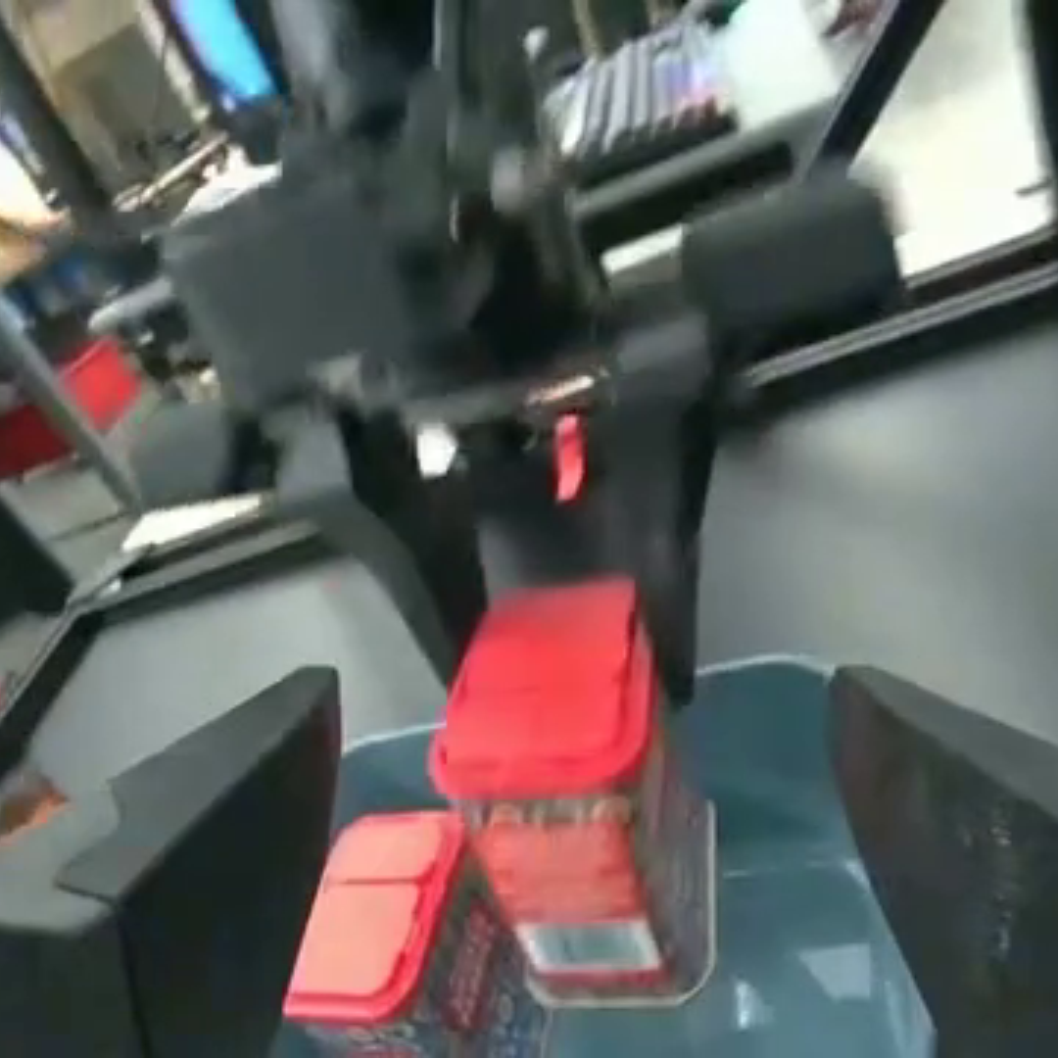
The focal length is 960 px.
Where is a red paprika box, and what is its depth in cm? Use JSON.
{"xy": [556, 774], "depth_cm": 19.4}
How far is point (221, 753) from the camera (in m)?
0.081
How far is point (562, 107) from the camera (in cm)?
106.3
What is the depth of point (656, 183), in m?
0.818
